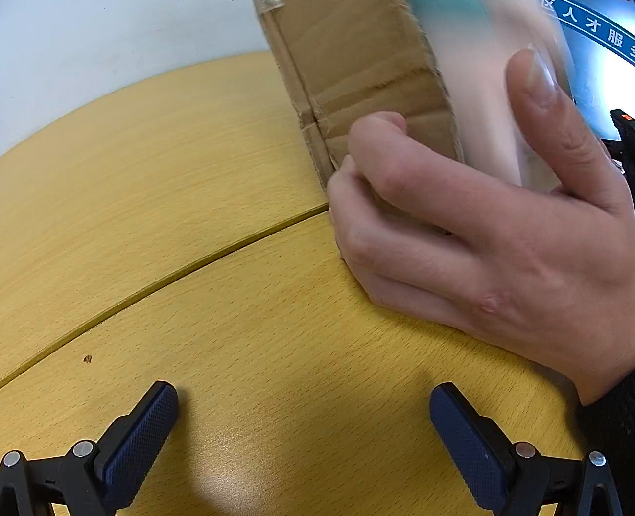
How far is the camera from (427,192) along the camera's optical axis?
9.0cm

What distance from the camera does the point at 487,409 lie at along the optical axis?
0.120 m

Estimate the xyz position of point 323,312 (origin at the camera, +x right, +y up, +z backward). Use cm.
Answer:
(0.3, -2.8, -15.3)

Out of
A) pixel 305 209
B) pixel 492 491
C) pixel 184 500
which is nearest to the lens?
pixel 492 491

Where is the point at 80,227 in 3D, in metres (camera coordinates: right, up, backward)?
(-0.194, 0.030, -0.190)

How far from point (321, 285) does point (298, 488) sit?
0.104m

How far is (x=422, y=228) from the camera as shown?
10.8 centimetres

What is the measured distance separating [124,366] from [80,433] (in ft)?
0.152

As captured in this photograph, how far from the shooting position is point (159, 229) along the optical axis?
18.8cm

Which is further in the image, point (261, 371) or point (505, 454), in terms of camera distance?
point (261, 371)

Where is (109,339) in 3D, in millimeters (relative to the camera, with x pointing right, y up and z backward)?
(-114, -42, -133)

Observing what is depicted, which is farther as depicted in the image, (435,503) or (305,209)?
(305,209)

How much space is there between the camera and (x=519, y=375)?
0.131m

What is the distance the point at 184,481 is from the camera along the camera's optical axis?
3.61 inches

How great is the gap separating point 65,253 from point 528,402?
32.5 cm

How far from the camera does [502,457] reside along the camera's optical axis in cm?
5.9

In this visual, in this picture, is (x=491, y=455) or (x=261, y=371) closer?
(x=491, y=455)

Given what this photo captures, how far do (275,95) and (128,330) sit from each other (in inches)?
13.63

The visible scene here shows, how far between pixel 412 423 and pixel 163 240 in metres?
0.182

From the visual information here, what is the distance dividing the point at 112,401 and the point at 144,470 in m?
0.064

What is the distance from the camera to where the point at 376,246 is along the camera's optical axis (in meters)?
0.112

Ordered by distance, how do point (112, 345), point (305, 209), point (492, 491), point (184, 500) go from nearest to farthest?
point (492, 491), point (184, 500), point (112, 345), point (305, 209)

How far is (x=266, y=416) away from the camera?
11.6 centimetres
